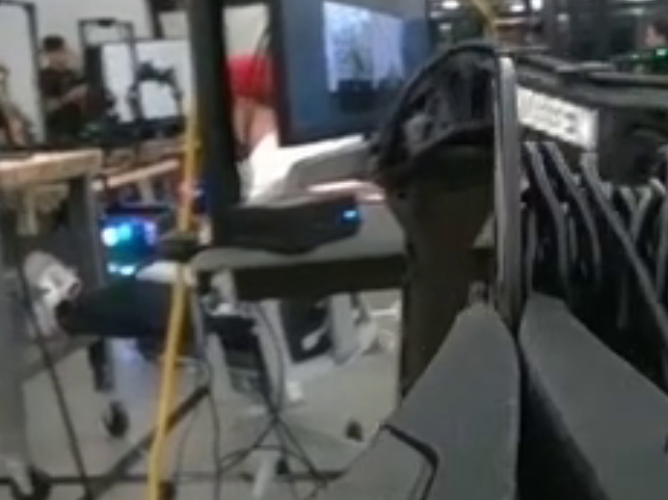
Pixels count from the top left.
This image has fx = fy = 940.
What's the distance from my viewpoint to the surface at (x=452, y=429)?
0.07m.
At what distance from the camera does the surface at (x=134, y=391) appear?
3.41m.
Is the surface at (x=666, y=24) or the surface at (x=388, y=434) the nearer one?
The surface at (x=388, y=434).
